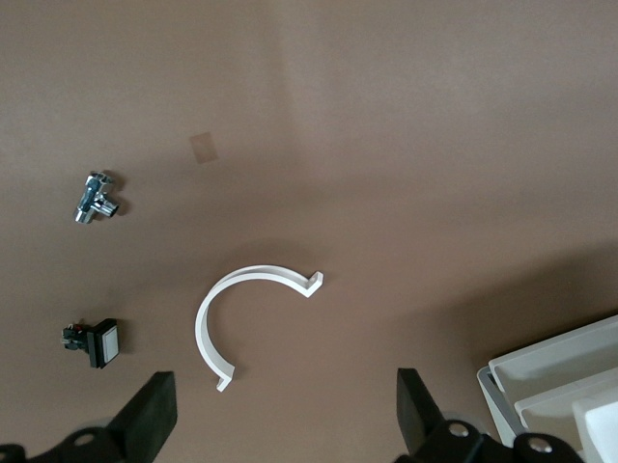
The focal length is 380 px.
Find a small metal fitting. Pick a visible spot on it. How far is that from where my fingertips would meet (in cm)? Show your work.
Where the fingertips would meet: at (288, 377), depth ≈ 16.4 cm
Small metal fitting: at (95, 196), depth ≈ 40.2 cm
Ahead = object depth - fingertip depth = 40.2 - 16.4 = 23.8 cm
Right of the fingertips ≈ -22.4 cm
Down from the fingertips ≈ -10.5 cm
Straight-line distance = √(ahead² + right² + down²) = √(23.8² + (-22.4)² + (-10.5)²) = 34.3 cm
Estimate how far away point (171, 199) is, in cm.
41.7
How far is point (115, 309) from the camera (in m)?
0.457
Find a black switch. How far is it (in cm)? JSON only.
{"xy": [93, 343], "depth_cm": 43.7}
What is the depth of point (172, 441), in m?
0.519
